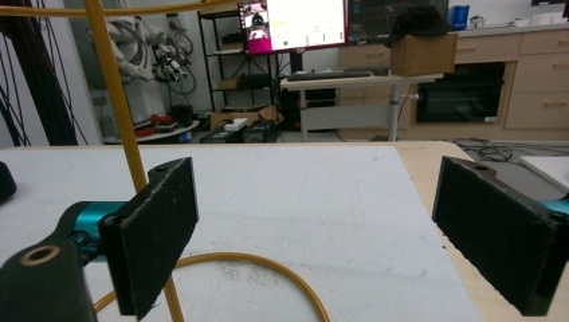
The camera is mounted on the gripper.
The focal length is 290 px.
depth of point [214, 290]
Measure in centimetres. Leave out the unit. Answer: 20.2
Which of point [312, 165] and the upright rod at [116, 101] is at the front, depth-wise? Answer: upright rod at [116, 101]
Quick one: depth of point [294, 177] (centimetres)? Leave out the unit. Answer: 37.2
